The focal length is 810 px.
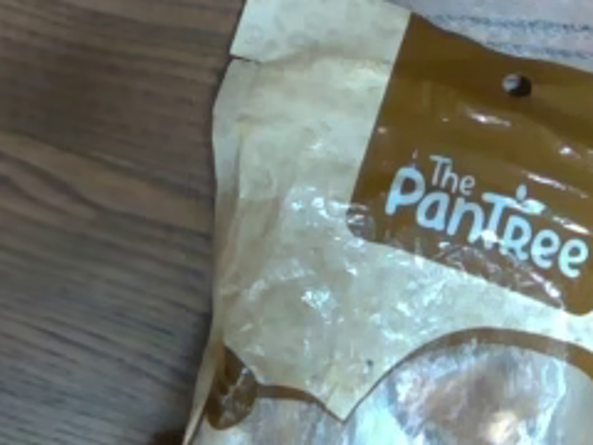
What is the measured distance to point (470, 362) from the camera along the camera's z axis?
0.214m

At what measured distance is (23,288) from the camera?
0.244 metres

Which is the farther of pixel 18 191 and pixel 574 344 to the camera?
pixel 18 191

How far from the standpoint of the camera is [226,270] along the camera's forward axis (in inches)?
8.54

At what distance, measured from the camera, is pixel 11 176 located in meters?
0.235

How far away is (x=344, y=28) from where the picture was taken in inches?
8.50

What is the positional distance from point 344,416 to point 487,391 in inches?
1.53

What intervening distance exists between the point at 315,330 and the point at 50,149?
0.093 metres

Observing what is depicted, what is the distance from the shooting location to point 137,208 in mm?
237

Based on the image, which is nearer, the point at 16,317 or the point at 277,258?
the point at 277,258

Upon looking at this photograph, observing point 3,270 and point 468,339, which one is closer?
point 468,339

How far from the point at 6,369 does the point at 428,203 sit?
0.140 m

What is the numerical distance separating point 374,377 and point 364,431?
0.052 feet

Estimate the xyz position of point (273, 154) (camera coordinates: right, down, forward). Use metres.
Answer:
(-0.006, -0.018, 0.209)

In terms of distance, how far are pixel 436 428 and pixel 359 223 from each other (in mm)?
60

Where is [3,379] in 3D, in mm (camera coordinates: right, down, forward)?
(-90, 48, 252)

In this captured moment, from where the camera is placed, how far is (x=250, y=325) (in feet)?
0.700

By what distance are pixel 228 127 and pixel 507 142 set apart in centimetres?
7.4

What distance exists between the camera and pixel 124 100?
0.229 metres

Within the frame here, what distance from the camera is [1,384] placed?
0.828ft

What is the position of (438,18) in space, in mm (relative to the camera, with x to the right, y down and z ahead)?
(40, -57, 221)
